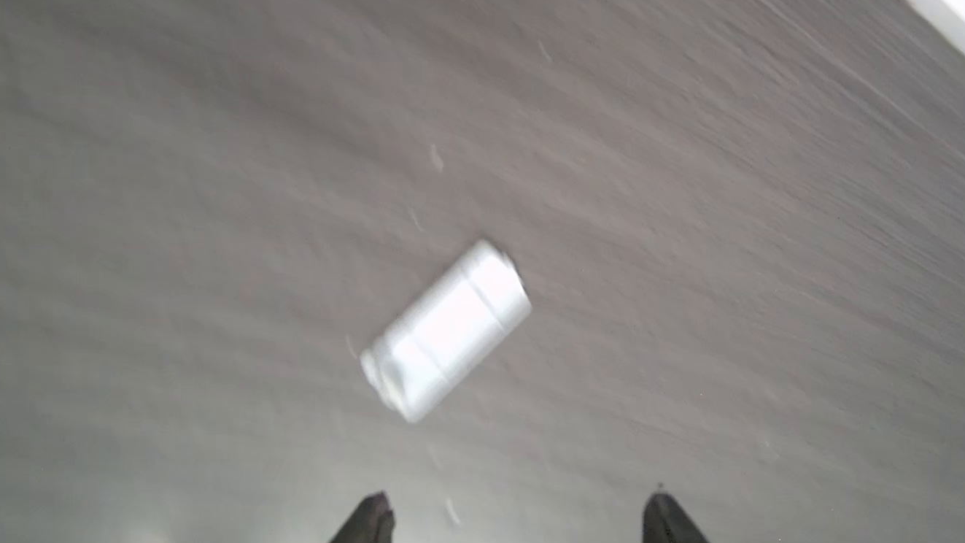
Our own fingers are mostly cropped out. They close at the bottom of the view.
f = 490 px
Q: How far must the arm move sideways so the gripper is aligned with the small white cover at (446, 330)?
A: Left: 2.3 centimeters.
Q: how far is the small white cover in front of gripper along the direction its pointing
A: 8.8 centimeters.
